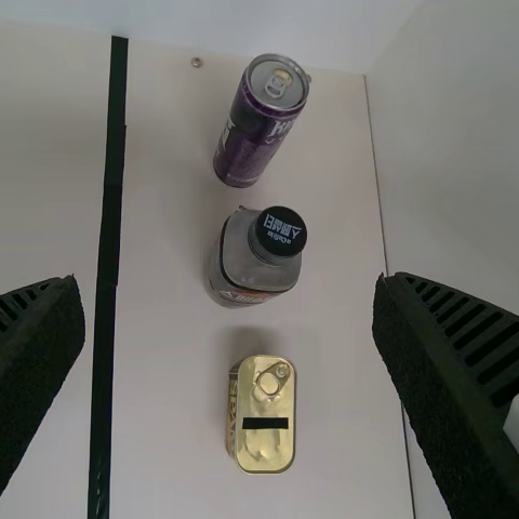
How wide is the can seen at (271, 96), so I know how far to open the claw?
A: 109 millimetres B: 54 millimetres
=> B
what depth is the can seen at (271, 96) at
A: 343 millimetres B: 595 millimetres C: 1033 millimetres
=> A
